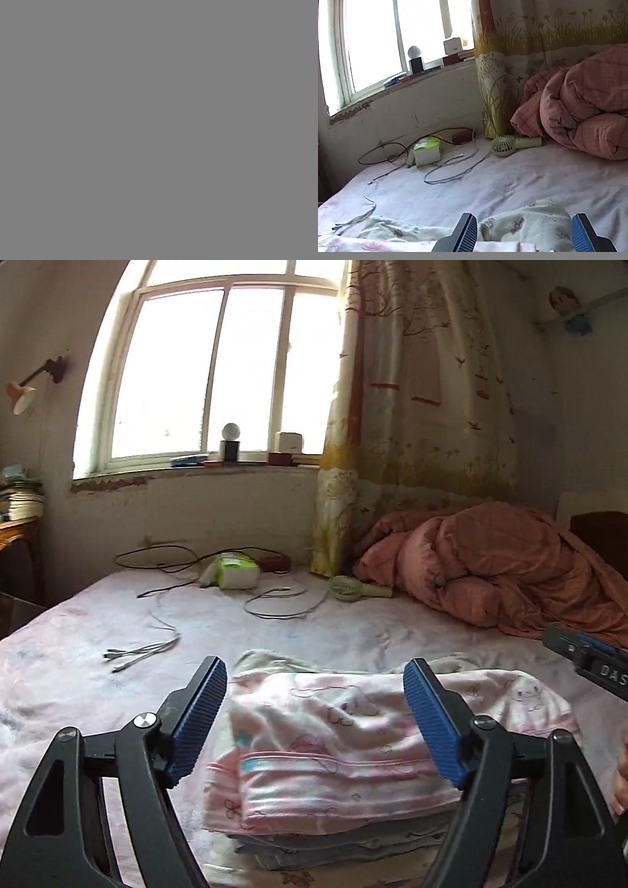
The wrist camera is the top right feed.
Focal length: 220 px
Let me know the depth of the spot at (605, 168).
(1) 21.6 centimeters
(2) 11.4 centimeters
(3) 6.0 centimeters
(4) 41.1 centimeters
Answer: 4
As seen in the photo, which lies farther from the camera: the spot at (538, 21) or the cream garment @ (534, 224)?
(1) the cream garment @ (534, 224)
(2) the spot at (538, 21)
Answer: 2
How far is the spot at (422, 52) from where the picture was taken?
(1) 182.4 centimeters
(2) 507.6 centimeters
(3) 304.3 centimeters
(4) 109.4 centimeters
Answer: 4
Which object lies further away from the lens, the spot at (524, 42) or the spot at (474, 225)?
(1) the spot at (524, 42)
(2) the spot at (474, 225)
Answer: 1
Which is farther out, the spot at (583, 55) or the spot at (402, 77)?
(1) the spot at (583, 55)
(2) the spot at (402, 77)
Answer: 2
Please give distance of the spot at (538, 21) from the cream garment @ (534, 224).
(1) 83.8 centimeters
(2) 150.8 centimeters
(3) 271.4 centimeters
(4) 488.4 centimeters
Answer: 1
